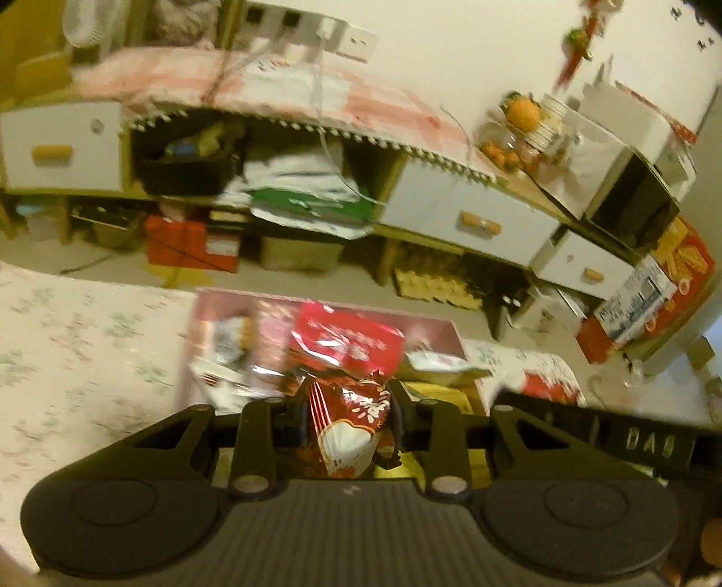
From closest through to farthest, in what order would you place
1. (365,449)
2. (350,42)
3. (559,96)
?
1. (365,449)
2. (350,42)
3. (559,96)

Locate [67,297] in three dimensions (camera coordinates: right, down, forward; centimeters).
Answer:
(-27.8, -1.1, 24.2)

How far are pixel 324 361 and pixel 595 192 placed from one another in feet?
2.698

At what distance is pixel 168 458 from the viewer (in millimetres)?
63

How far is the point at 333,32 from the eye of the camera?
1.934ft

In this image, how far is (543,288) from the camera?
89.9cm

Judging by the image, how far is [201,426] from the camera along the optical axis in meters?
0.081

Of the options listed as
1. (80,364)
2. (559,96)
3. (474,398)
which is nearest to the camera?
(80,364)

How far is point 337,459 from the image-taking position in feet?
0.383

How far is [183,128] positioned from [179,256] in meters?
0.306

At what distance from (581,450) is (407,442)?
0.179 feet

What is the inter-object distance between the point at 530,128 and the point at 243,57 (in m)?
0.709

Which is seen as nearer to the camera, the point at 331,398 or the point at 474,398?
the point at 331,398

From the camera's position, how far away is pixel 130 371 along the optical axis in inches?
8.97

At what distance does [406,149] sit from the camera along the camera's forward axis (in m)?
0.572

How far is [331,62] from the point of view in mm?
652

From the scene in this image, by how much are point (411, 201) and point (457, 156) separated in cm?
13.6

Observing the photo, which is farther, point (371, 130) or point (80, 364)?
point (371, 130)

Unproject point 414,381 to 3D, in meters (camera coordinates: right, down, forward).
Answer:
(0.050, 0.057, 0.255)

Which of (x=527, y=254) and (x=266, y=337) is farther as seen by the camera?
(x=527, y=254)

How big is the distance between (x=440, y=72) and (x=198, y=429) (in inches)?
36.31

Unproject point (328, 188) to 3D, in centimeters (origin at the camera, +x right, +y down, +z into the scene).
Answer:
(-4.4, -24.0, 64.0)

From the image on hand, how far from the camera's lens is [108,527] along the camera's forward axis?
0.125ft
